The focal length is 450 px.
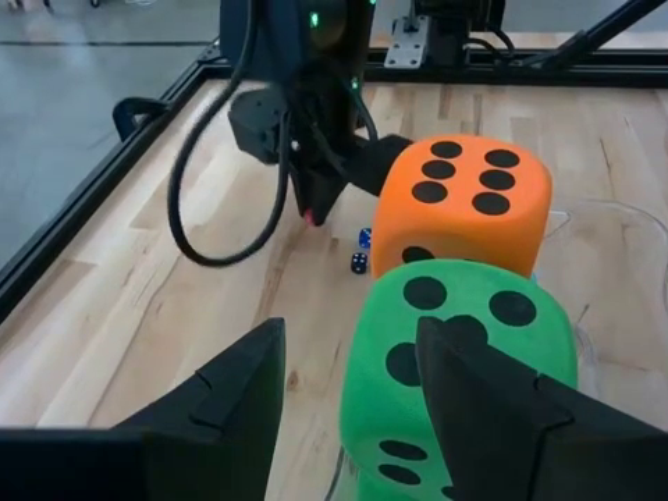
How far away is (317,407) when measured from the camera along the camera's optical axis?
0.32 metres

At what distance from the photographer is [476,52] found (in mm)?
652

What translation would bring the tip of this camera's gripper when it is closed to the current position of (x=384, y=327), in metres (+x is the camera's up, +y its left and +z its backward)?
(-0.008, -0.013, -0.054)

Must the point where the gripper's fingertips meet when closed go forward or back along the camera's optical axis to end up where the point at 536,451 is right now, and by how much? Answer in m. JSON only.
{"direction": "back", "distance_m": 0.048}

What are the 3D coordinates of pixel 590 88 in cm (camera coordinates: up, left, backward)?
(21.2, -33.4, -60.2)

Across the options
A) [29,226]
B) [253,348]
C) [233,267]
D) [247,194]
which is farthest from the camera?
[29,226]

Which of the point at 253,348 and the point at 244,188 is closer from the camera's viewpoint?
the point at 253,348

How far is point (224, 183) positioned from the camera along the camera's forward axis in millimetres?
513

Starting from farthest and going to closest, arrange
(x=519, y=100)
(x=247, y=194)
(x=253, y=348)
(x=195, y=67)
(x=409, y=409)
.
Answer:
(x=195, y=67)
(x=519, y=100)
(x=247, y=194)
(x=409, y=409)
(x=253, y=348)

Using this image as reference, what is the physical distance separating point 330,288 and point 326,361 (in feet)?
0.23

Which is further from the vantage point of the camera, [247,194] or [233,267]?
[247,194]

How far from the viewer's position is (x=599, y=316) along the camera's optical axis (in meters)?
0.36

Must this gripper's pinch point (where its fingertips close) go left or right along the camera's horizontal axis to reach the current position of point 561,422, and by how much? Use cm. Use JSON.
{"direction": "right", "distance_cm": 2.6}

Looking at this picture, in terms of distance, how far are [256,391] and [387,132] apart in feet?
1.72

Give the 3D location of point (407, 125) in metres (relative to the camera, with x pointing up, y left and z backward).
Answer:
(0.156, -0.090, -0.570)

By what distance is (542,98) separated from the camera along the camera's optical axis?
1.952 ft

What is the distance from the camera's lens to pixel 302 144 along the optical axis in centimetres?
34.8

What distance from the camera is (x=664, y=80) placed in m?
0.58

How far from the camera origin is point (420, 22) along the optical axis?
68.0 centimetres

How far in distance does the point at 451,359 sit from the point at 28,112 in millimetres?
3435

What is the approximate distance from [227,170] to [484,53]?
0.40 m

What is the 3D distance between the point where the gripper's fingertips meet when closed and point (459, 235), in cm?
11.5

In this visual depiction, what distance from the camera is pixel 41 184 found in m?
2.19

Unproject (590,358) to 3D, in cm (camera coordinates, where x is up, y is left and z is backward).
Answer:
(-7.9, -18.7, -33.6)

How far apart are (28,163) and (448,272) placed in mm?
2780

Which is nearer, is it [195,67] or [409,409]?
[409,409]
